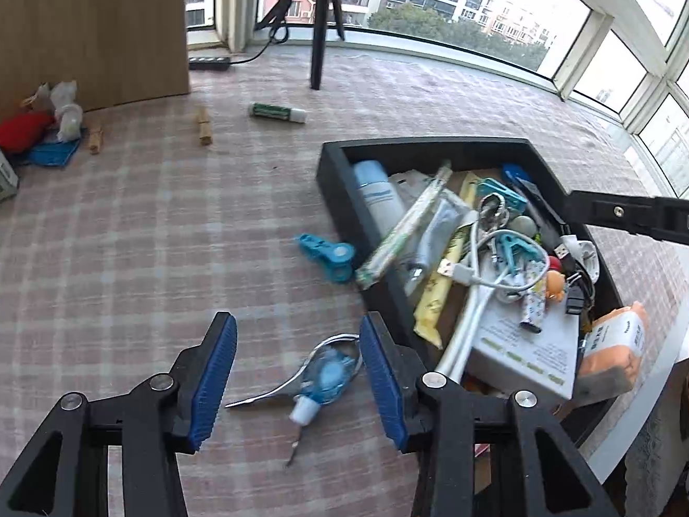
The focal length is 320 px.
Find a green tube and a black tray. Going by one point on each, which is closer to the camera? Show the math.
Green tube: at (279, 112), depth: about 34.6 cm
Black tray: at (331, 173), depth: about 27.3 cm
Depths: 27.3 < 34.6
Closer to the camera: black tray
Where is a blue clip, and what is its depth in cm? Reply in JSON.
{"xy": [329, 255], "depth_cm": 24.4}
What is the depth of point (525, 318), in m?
0.19
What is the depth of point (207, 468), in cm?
17.2
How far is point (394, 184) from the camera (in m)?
0.31
